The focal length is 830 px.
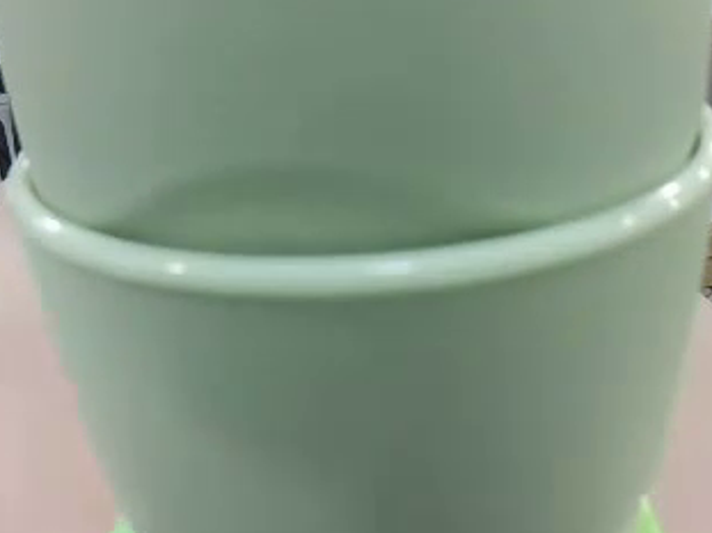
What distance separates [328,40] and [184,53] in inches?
0.44

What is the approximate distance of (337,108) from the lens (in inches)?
2.40

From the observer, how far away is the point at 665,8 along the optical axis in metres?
0.065

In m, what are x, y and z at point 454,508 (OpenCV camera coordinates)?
(0.010, 0.024, 0.077)

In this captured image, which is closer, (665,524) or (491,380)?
(491,380)

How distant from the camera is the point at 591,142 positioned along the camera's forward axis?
0.066 m

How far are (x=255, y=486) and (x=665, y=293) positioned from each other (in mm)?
44

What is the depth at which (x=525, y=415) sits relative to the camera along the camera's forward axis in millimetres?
73

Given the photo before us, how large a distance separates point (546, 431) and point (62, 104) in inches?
2.10

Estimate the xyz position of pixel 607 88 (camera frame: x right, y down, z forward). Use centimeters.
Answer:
(2.1, -1.4, 6.4)

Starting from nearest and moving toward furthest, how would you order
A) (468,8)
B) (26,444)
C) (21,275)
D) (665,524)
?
(468,8) < (665,524) < (26,444) < (21,275)

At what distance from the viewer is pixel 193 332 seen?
6.9 centimetres

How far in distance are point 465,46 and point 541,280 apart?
2.0 centimetres

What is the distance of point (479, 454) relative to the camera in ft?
0.243

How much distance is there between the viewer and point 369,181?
0.209ft

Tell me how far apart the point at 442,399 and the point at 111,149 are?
0.036m

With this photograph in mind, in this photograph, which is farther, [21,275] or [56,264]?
[21,275]

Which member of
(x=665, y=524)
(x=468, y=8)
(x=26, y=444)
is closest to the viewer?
(x=468, y=8)

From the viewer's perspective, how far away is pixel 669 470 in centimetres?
42.5

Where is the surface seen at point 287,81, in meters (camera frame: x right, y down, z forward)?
(-0.005, -0.014, 0.060)

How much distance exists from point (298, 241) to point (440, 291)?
0.040 feet

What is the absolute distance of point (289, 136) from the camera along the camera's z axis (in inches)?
2.45
